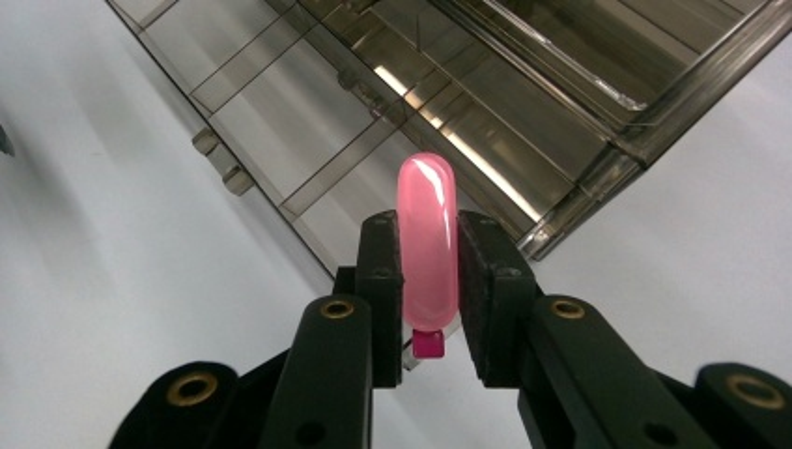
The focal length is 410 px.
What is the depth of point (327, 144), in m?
0.22
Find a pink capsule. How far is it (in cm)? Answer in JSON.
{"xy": [426, 188], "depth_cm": 9.1}
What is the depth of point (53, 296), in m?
0.21
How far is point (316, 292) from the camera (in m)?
0.20
